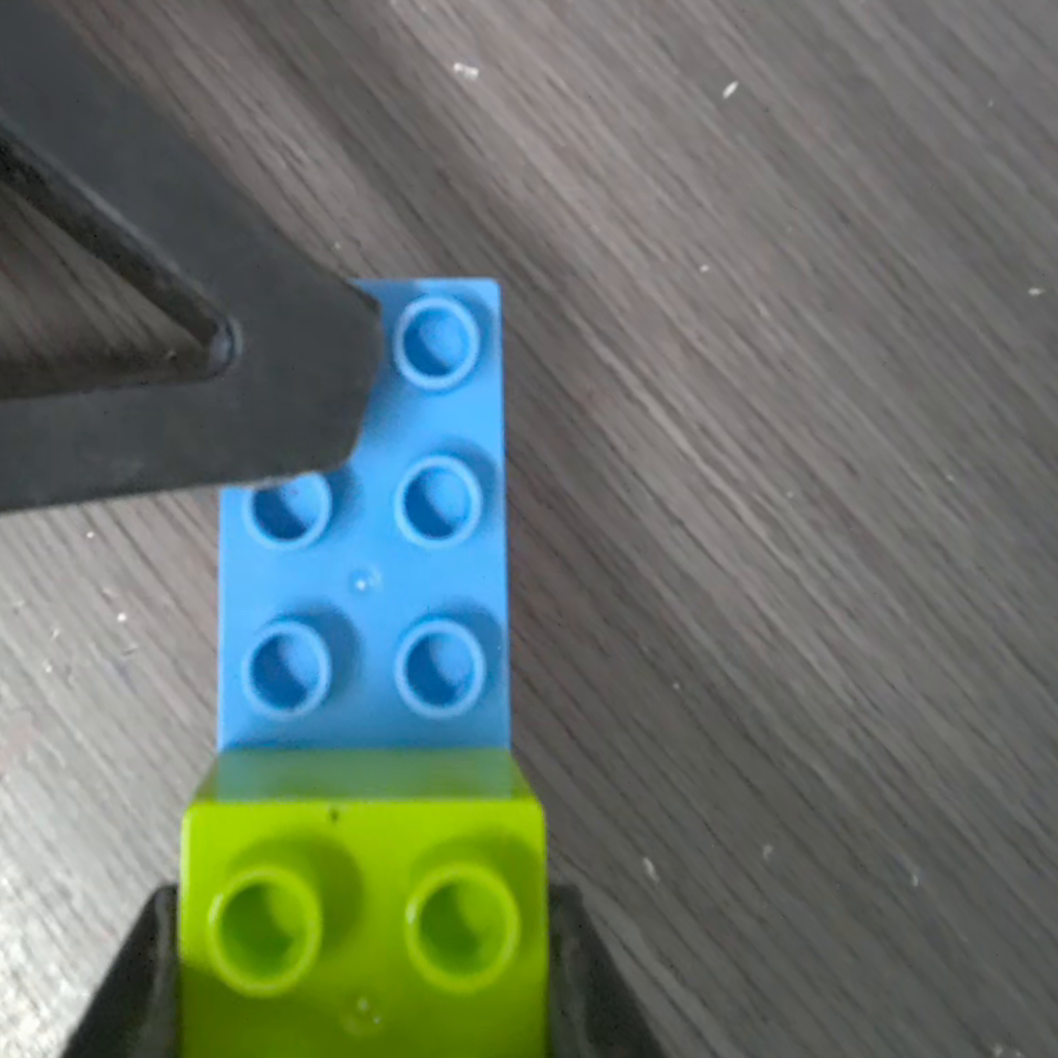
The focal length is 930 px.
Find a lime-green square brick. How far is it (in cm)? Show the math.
Position in the image: (362, 864)
Edge pixels: (182, 984), (546, 984)
Size in the image = 546 - 182 = 364 px
Actual size ≈ 3.1 cm
Distance from the camera = focal length * actual size / size in the image = 930 * 3.1 / 364 = 7.9 cm
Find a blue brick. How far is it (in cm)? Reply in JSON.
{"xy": [362, 558], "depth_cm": 10.0}
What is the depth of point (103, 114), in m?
0.080
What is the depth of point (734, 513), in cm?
13.8
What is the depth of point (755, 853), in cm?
13.2
